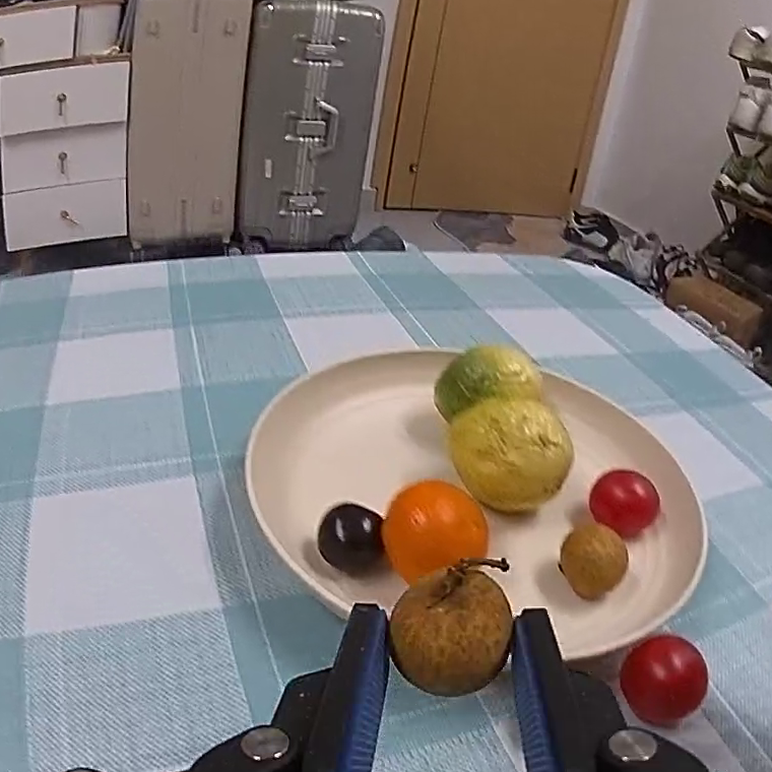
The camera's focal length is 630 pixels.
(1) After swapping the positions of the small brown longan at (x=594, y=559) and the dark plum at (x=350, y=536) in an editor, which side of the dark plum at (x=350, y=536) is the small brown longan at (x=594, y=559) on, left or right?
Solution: left
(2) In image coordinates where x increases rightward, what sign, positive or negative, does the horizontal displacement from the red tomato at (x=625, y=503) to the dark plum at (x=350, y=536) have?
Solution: negative
